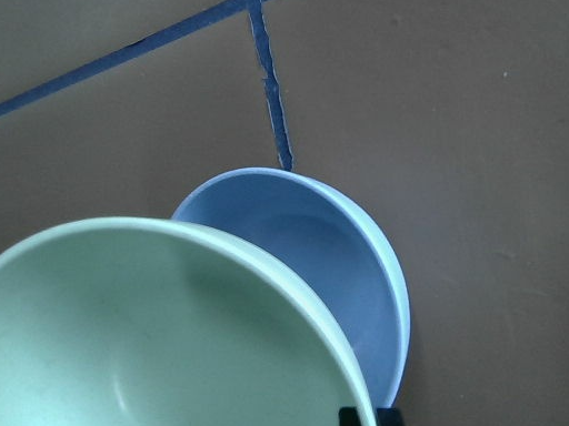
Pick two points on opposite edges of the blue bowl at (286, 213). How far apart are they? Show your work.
Physical size ≈ 12.5 cm
Edges: (223, 173), (407, 343)
Size in the image = sqrt((407 - 223)^2 + (343 - 173)^2) = 251 px
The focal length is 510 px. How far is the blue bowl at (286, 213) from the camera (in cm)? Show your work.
Distance = focal length * physical size / size in the image = 510 * 12.5 / 251 = 25.4 cm
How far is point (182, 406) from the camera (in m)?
0.199
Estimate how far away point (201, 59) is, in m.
0.320
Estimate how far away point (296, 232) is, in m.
0.282
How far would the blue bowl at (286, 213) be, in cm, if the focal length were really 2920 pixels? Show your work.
Distance = focal length * physical size / size in the image = 2920 * 12.5 / 251 = 145.4 cm
